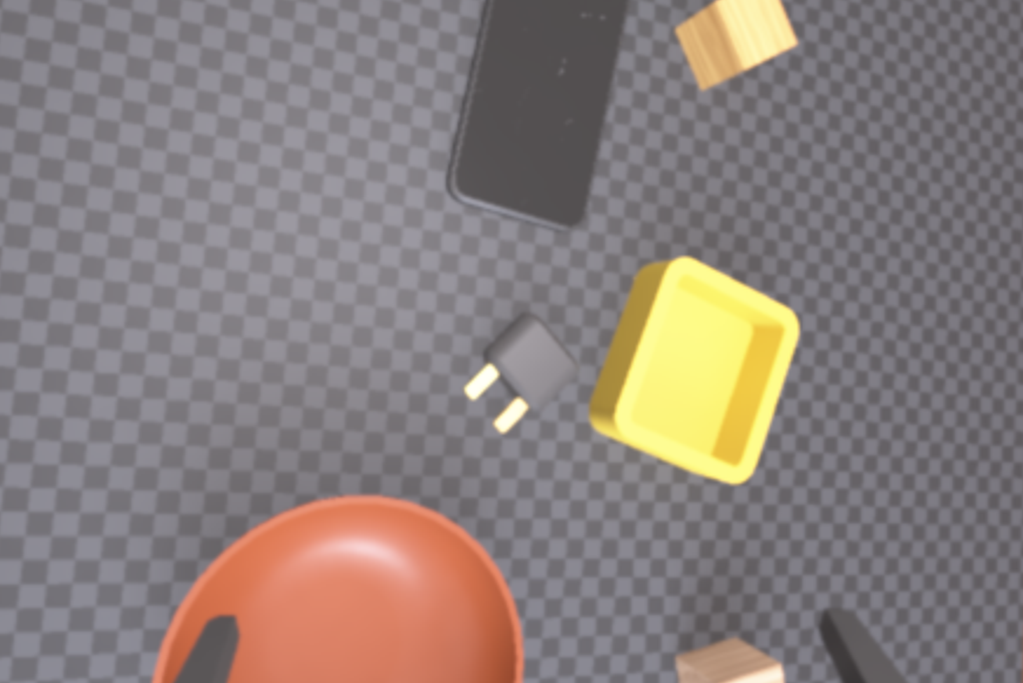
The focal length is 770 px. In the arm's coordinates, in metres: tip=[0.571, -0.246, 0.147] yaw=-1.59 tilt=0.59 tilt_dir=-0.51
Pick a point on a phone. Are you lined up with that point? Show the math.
Phone: at (543, 71)
Spot straight below the gripper: (324, 436)
Gap right in the picture ≈ 0.108 m
Gap up in the picture ≈ 0.177 m
Picture right, in the arm's axes = (cos(yaw), sin(yaw)) = (cos(-1.59), sin(-1.59)) = (-0.019, -1.000)
Picture up, in the arm's axes = (-sin(yaw), cos(yaw)) = (1.000, -0.019)
Move = gap right × picture right + gap up × picture up = 0.108 × (-0.019, -1.000) + 0.177 × (1.000, -0.019) = (0.175, -0.111) m
Goal = tip + move = (0.571, -0.246) + (0.175, -0.111) = (0.746, -0.357) m
Distance to move = √(0.175² + (-0.111)²) = 0.207 m
Lined up (within 0.02 m)? 0.207 ≥ 0.02, so no
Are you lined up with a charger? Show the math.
Charger: at (524, 367)
Spot straight below the gripper: (324, 436)
Gap right in the picture ≈ 0.091 m
Gap up in the picture ≈ 0.031 m
Picture right, in the arm's axes = (cos(yaw), sin(yaw)) = (cos(-1.59), sin(-1.59)) = (-0.019, -1.000)
Picture up, in the arm's axes = (-sin(yaw), cos(yaw)) = (1.000, -0.019)
Move = gap right × picture right + gap up × picture up = 0.091 × (-0.019, -1.000) + 0.031 × (1.000, -0.019) = (0.029, -0.092) m
Goal = tip + move = (0.571, -0.246) + (0.029, -0.092) = (0.600, -0.338) m
Distance to move = √(0.029² + (-0.092)²) = 0.096 m
Lined up (within 0.02 m)? 0.096 ≥ 0.02, so no
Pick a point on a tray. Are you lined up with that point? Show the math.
Tray: at (695, 369)
Spot straight below the gripper: (324, 436)
Gap right in the picture ≈ 0.197 m
Gap up in the picture ≈ 0.027 m
Picture right, in the arm's axes = (cos(yaw), sin(yaw)) = (cos(-1.59), sin(-1.59)) = (-0.019, -1.000)
Picture up, in the arm's axes = (-sin(yaw), cos(yaw)) = (1.000, -0.019)
Move = gap right × picture right + gap up × picture up = 0.197 × (-0.019, -1.000) + 0.027 × (1.000, -0.019) = (0.023, -0.198) m
Goal = tip + move = (0.571, -0.246) + (0.023, -0.198) = (0.594, -0.444) m
Distance to move = √(0.023² + (-0.198)²) = 0.199 m
Lined up (within 0.02 m)? 0.199 ≥ 0.02, so no
